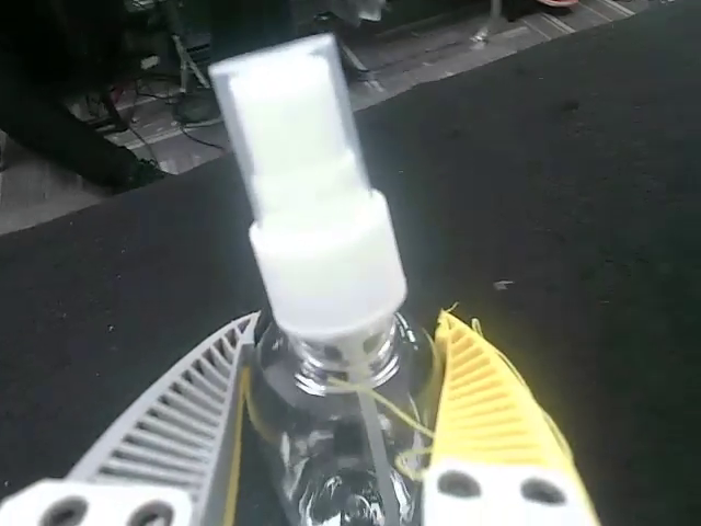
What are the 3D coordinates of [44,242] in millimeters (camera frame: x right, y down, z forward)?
(-175, -8, 299)

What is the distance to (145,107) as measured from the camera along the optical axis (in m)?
1.70

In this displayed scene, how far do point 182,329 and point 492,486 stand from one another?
0.19m

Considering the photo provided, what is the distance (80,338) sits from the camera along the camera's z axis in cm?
24.7

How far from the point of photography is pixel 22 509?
0.224 feet

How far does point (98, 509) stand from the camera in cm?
6.9

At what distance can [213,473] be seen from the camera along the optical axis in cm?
8.5

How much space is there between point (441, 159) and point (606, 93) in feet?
0.37

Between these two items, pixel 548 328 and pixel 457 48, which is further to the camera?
pixel 457 48

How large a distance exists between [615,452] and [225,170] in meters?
0.25

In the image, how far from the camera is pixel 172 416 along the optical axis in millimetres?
93

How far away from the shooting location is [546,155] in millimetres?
277

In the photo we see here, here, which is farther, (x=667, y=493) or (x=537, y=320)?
(x=537, y=320)

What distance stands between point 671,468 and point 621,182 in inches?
5.64

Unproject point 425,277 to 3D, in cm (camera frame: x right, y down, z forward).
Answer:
(4.2, 1.0, 23.6)

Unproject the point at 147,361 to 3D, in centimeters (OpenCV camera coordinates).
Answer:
(-8.8, 4.8, 23.2)

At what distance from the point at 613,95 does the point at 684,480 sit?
22.5 centimetres

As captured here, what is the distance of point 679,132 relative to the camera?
0.895 feet

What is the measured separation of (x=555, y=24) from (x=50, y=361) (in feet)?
5.84

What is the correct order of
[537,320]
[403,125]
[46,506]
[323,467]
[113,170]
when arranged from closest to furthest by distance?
[46,506]
[323,467]
[537,320]
[403,125]
[113,170]

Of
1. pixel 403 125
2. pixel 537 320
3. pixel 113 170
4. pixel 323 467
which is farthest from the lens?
pixel 113 170

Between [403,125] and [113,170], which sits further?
[113,170]

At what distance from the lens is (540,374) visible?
197 millimetres
